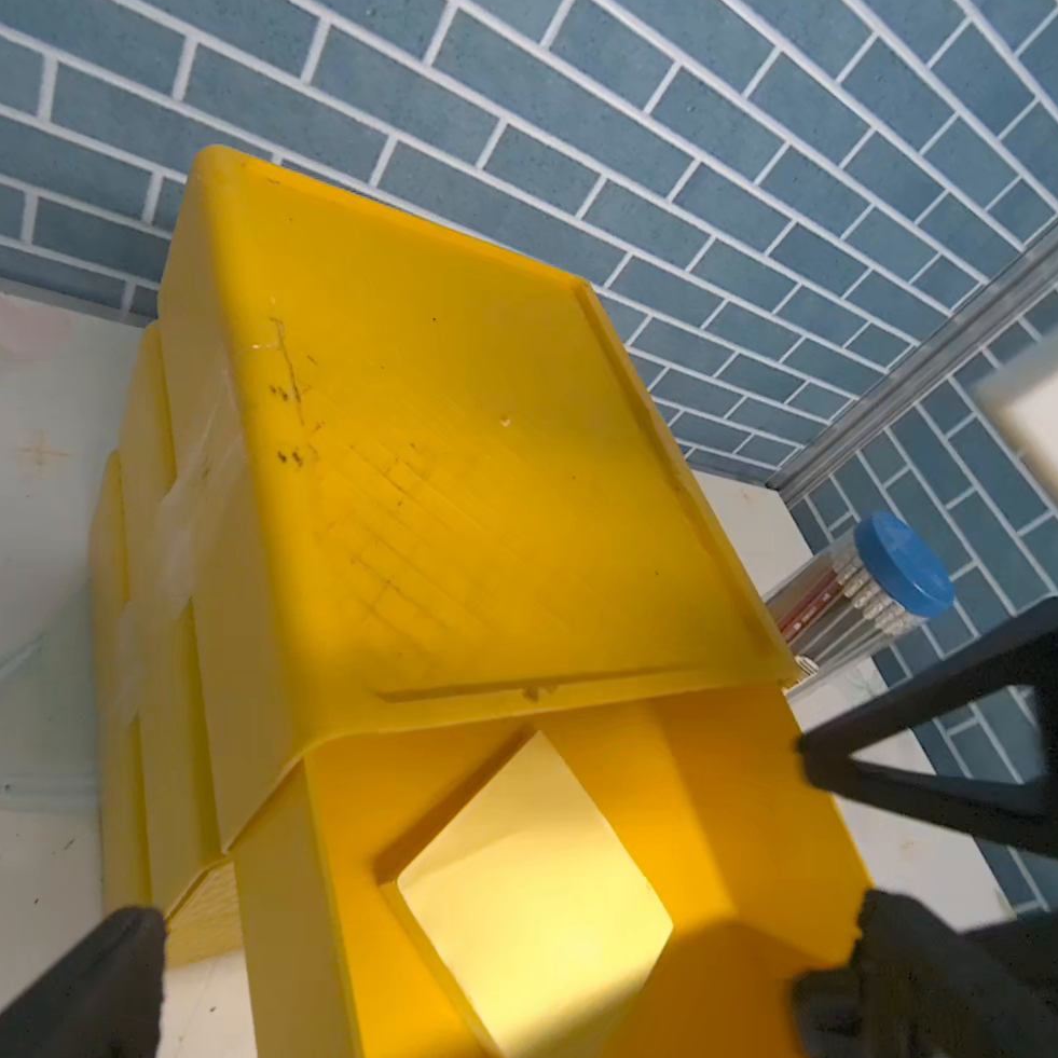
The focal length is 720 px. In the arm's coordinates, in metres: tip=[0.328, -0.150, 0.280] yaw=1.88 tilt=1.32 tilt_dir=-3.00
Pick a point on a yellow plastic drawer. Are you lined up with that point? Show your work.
Yellow plastic drawer: at (451, 546)
Where the gripper would land if lowered vertically: (302, 1032)
Error right in the picture ≈ 0.011 m
Error up in the picture ≈ 0.105 m
Picture right, in the arm's axes = (cos(yaw), sin(yaw)) = (cos(1.88), sin(1.88)) = (-0.304, 0.953)
Picture up, in the arm's axes = (-sin(yaw), cos(yaw)) = (-0.953, -0.304)
Move = error right · picture right + error up · picture up = 0.011 · (-0.304, 0.953) + 0.105 · (-0.953, -0.304) = (-0.103, -0.021) m
New position = tip + move = (0.328, -0.150) + (-0.103, -0.021) = (0.225, -0.171) m
Length of the move = √((-0.103)² + (-0.021)²) = 0.105 m
Lined up (within 0.02 m)? 0.105 ≥ 0.02, so no
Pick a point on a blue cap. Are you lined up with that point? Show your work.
Blue cap: at (896, 554)
Where the gripper would land if lowered vertically: (302, 1032)
Error right in the picture ≈ 0.311 m
Error up in the picture ≈ 0.253 m
Picture right, in the arm's axes = (cos(yaw), sin(yaw)) = (cos(1.88), sin(1.88)) = (-0.304, 0.953)
Picture up, in the arm's axes = (-sin(yaw), cos(yaw)) = (-0.953, -0.304)
Move = error right · picture right + error up · picture up = 0.311 · (-0.304, 0.953) + 0.253 · (-0.953, -0.304) = (-0.336, 0.219) m
New position = tip + move = (0.328, -0.150) + (-0.336, 0.219) = (-0.008, 0.069) m
Length of the move = √((-0.336)² + 0.219²) = 0.401 m
Lined up (within 0.02 m)? 0.401 ≥ 0.02, so no
